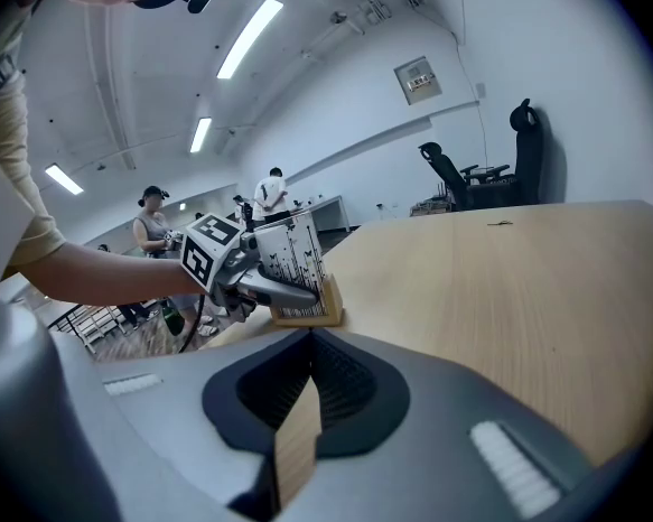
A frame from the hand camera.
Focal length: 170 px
Query: The surface at x=347, y=220 to the card stand located at x=300, y=272, how far?
[A] 14.0 m
[B] 3.1 m
[C] 6.6 m
[D] 1.5 m
Result: B
Query: Tell me the distance between the surface at x=422, y=180 and the surface at x=292, y=142.
[A] 3.9 m
[B] 2.4 m
Result: B
Query: What's the range from the camera to the card stand located at x=300, y=272?
[A] 0.1 m
[B] 0.2 m
Result: B
